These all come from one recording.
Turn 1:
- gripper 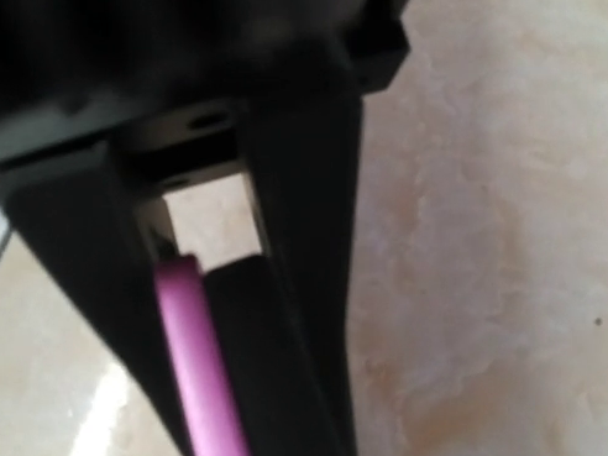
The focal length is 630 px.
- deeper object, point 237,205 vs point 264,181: point 237,205
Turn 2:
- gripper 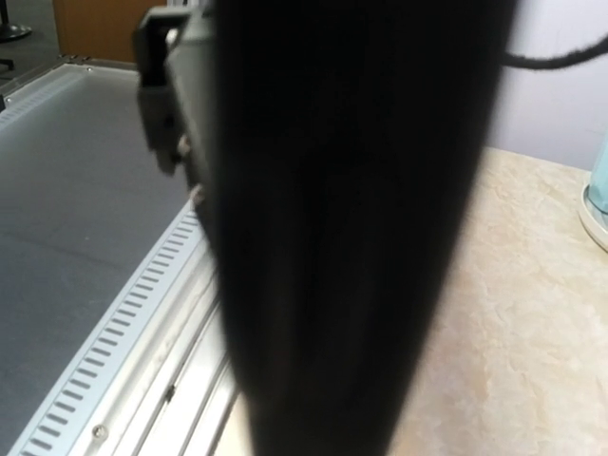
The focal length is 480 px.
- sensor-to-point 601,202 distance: 56.5 centimetres
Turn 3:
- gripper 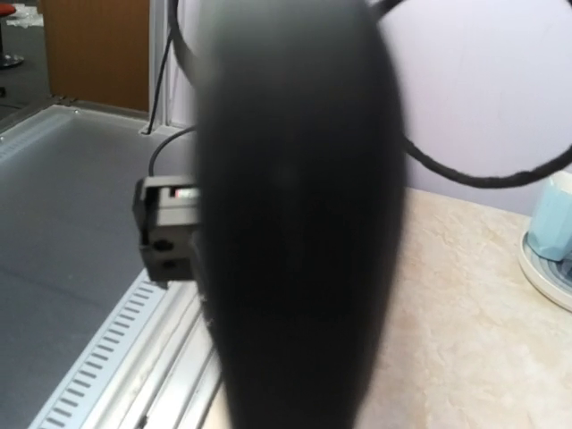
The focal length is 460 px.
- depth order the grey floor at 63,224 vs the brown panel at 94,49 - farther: the brown panel
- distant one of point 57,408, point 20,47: point 20,47
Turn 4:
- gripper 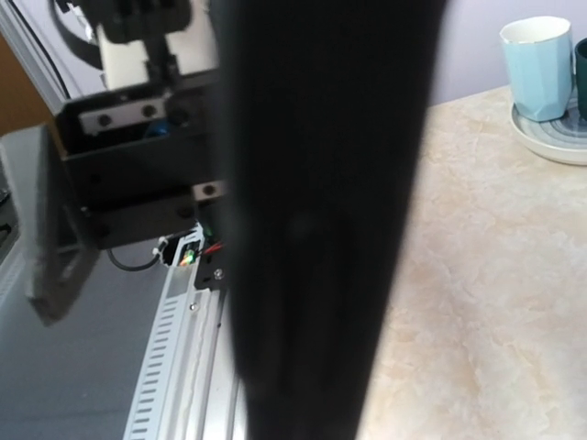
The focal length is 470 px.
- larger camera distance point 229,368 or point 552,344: point 229,368
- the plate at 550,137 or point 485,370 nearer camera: point 485,370
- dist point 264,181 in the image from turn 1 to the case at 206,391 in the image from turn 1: 3.7 centimetres
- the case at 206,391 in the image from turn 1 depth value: 8.6 centimetres
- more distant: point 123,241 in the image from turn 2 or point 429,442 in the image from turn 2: point 123,241 in the image from turn 2
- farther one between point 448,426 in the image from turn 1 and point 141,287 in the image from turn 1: point 448,426 in the image from turn 1
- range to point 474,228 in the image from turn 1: 29.7 centimetres
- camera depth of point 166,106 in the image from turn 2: 15.6 centimetres
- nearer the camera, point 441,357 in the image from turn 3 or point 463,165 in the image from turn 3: point 441,357 in the image from turn 3
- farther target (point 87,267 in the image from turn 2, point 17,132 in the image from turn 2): point 17,132 in the image from turn 2
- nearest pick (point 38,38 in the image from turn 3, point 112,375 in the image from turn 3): point 112,375 in the image from turn 3
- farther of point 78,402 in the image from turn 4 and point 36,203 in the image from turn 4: point 78,402 in the image from turn 4
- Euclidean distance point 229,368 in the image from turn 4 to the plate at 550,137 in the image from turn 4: 44.0 centimetres
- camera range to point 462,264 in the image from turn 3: 58.6 centimetres
